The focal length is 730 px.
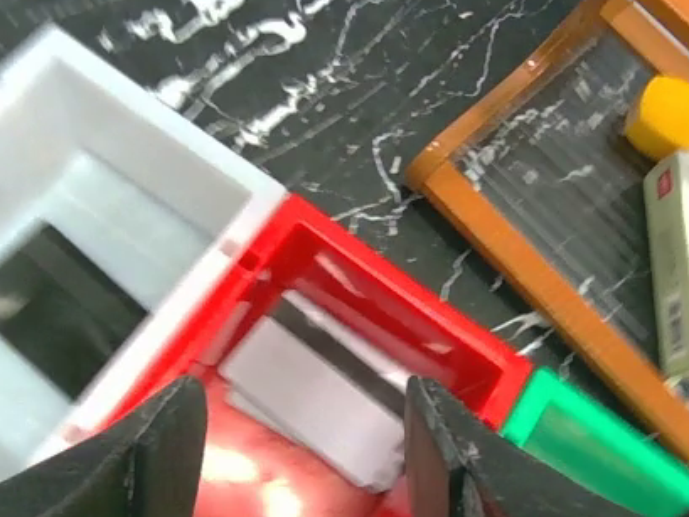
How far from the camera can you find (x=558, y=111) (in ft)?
1.386

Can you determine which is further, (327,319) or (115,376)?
(327,319)

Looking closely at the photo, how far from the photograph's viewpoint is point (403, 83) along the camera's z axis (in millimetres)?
418

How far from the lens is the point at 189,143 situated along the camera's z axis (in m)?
0.296

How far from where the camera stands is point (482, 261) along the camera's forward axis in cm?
38.7

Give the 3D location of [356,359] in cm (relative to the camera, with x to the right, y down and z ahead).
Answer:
(0.5, 4.8, 34.3)

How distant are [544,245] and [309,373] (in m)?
0.148

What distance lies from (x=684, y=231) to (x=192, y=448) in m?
0.300

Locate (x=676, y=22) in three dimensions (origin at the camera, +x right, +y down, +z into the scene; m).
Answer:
(0.117, -0.083, 0.263)

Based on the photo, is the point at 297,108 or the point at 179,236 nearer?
the point at 179,236

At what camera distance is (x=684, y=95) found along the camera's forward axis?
1.320 feet

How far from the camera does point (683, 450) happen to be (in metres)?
0.346

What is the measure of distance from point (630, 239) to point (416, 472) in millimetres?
315

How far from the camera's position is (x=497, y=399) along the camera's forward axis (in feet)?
0.913

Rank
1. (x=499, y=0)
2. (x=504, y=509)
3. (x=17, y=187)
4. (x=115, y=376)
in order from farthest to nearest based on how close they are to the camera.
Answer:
(x=499, y=0), (x=17, y=187), (x=115, y=376), (x=504, y=509)

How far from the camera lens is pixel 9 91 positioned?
0.952ft

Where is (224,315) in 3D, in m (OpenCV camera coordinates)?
(-0.046, 0.022, 0.278)

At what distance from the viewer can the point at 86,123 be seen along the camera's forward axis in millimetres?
334

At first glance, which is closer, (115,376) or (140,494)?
(140,494)

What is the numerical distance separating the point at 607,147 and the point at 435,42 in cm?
11.5

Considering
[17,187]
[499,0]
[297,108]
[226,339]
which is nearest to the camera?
[226,339]

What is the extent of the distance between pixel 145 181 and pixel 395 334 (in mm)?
140

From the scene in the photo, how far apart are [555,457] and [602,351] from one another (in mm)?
77
